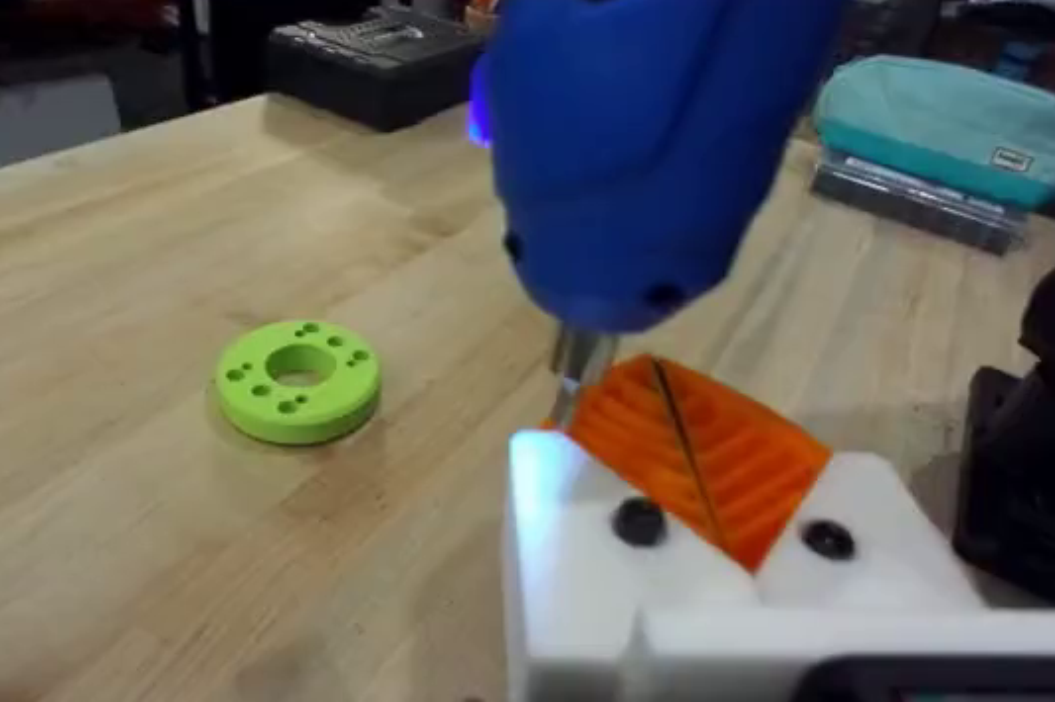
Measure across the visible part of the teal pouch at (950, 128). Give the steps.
Physical size ~ 11.7 cm
Opposite edges: (935, 181), (969, 69)
Size in pixels = sqrt((969 - 935)**2 + (181 - 69)**2) = 117 px
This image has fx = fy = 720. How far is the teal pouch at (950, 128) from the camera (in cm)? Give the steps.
Distance from the camera = focal length * physical size / size in pixels = 720 * 11.7 / 117 = 72.0 cm
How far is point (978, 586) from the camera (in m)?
0.362
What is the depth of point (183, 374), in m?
0.411
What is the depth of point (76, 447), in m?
0.360
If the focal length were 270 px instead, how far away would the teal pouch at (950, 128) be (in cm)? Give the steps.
Distance from the camera = focal length * physical size / size in pixels = 270 * 11.7 / 117 = 27.0 cm
